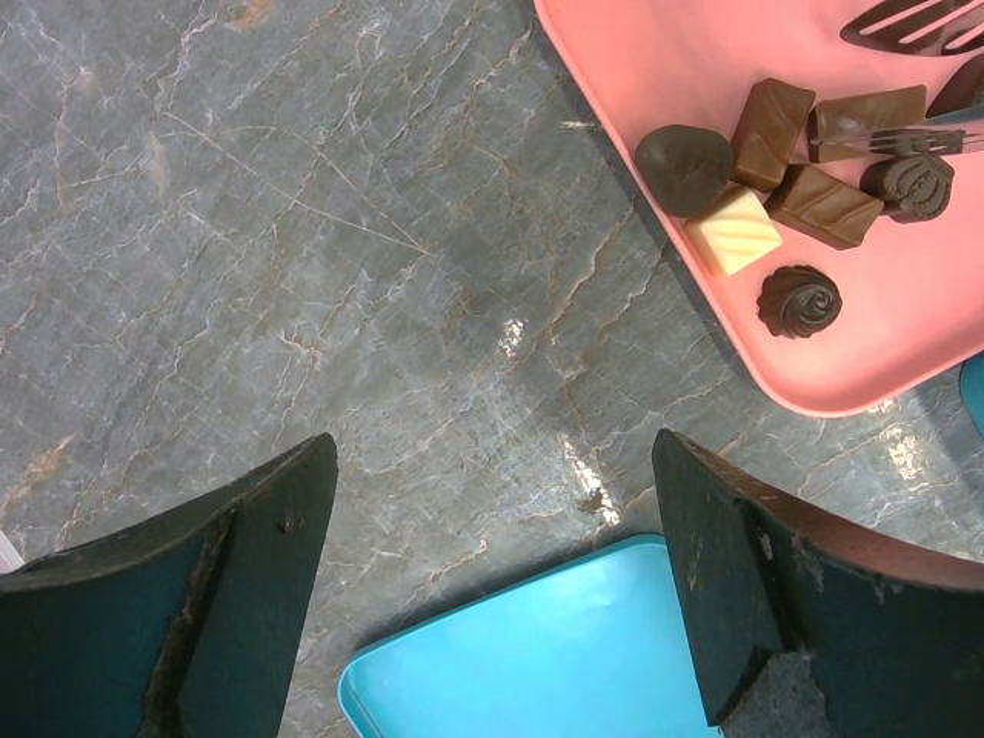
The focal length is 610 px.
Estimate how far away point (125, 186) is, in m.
0.264
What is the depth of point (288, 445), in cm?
28.1
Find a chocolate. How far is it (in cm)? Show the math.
Location: (777, 108)
Edge pixels: (738, 122), (794, 144)
Apparent size = √((794 - 738)² + (144 - 122)²) = 60 px
Real size ≈ 2.1 cm
Distance from the camera = focal length · real size / apparent size = 610 · 2.1 / 60 = 21.4 cm
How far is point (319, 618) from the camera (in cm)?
30.0
